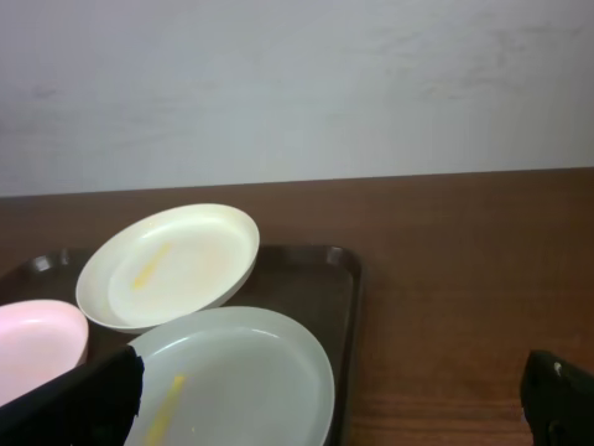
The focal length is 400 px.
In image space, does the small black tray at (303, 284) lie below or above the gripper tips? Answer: above
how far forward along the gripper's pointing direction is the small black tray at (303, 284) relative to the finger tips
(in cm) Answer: 26.9
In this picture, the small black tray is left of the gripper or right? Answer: left
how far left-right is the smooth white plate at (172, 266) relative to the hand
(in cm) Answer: left: 17.3
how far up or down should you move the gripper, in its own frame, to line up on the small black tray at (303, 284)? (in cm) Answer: down: 15.4
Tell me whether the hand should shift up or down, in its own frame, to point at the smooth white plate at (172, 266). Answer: down
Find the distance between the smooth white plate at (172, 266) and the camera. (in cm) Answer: 43.8
